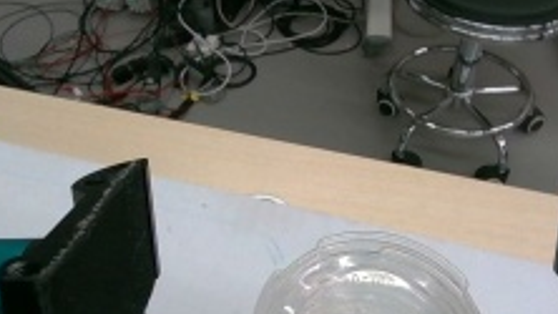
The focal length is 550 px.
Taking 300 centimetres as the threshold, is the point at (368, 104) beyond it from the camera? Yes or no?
no
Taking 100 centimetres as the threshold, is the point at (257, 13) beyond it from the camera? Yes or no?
yes
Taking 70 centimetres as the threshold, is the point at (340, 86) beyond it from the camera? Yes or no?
yes
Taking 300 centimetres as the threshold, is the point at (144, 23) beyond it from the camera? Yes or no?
no
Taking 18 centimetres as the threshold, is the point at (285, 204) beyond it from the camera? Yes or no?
yes
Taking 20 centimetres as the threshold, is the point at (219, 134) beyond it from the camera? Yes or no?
yes
